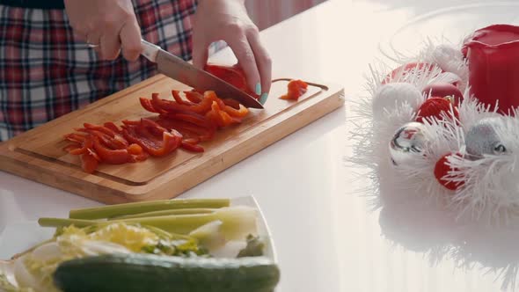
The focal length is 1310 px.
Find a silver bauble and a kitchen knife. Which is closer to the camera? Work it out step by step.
Silver bauble: at (407, 142), depth ≈ 155.2 cm
Kitchen knife: at (194, 76), depth ≈ 187.0 cm
Comparison: 155.2 < 187.0
Closer: silver bauble
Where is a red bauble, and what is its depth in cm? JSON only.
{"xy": [407, 69], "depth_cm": 172.5}
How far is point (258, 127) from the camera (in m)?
1.812
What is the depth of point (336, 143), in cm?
178.2
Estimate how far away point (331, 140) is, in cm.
179.7
